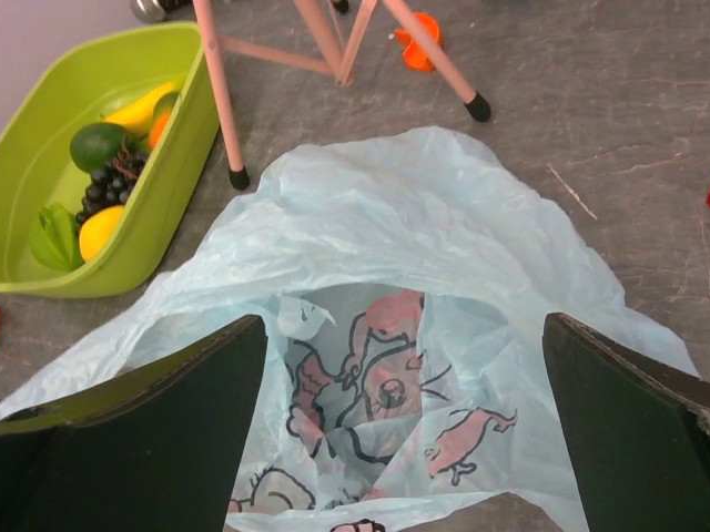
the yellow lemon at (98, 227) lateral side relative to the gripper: left
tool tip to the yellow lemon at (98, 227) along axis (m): 0.248
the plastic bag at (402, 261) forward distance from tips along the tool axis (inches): 2.7
